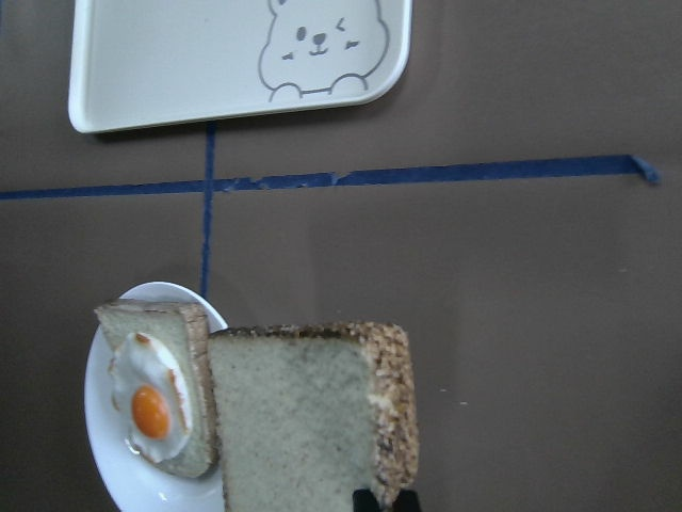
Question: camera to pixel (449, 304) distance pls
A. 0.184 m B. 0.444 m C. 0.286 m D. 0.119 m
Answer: C.

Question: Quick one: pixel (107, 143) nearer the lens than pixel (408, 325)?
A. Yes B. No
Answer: B.

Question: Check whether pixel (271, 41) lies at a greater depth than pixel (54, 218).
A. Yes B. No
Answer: B.

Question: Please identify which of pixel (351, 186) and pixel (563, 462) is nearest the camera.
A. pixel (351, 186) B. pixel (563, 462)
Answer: B.

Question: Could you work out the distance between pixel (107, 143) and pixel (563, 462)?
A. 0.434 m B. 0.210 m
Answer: A.

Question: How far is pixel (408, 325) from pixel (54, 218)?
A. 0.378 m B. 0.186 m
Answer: A.

